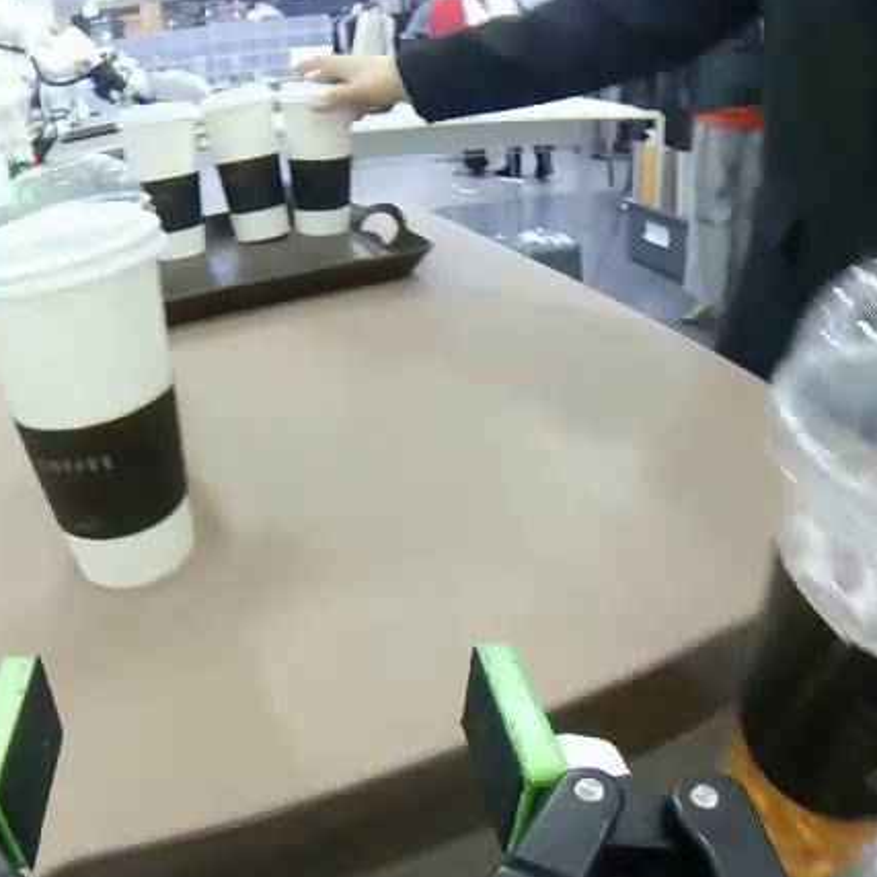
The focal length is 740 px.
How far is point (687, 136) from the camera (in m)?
2.685
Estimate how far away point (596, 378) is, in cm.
48.4
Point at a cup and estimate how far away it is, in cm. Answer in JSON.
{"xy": [239, 113], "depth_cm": 73.5}
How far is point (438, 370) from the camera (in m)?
0.514
